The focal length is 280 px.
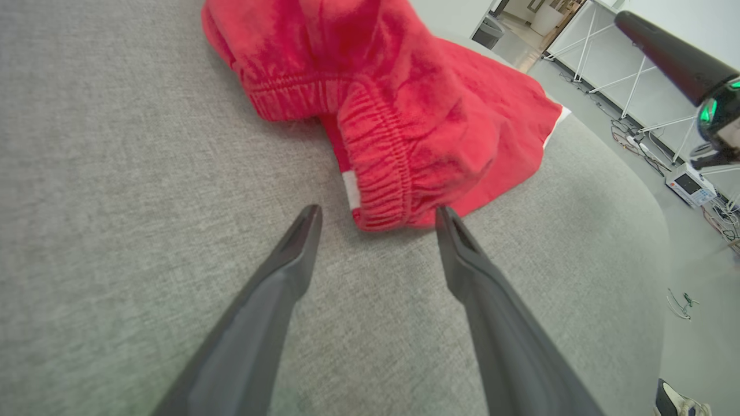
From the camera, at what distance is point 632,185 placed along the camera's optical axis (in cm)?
36.0

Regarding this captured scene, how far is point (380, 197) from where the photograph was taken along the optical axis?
10.1cm

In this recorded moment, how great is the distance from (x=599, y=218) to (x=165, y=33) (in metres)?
0.339

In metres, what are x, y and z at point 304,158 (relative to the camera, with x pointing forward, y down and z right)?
(0.128, -0.019, -0.029)

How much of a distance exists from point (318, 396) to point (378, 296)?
0.037m

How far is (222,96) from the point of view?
13.0 cm

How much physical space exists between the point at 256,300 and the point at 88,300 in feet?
0.148

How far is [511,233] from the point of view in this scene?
0.164 metres

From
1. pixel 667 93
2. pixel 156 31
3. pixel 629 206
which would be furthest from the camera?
pixel 667 93

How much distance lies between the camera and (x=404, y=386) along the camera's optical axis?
0.300ft

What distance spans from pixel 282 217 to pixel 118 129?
6.7 centimetres

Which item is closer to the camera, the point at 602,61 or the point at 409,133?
the point at 409,133

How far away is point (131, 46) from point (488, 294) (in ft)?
0.590

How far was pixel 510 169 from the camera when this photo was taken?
0.622ft

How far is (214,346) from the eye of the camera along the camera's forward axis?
57 millimetres

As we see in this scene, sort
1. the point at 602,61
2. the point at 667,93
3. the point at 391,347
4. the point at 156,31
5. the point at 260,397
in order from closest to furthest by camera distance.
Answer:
the point at 260,397 < the point at 391,347 < the point at 156,31 < the point at 667,93 < the point at 602,61

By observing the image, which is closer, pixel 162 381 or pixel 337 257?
pixel 162 381

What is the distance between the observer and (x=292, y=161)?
0.406 ft

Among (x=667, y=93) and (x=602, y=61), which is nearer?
(x=667, y=93)

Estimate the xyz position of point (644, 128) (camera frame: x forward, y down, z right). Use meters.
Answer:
(2.732, -0.709, 2.770)

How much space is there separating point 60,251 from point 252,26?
0.095m

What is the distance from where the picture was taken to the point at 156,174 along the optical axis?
95mm

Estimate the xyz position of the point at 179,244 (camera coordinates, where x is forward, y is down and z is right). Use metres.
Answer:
(0.086, 0.014, -0.059)
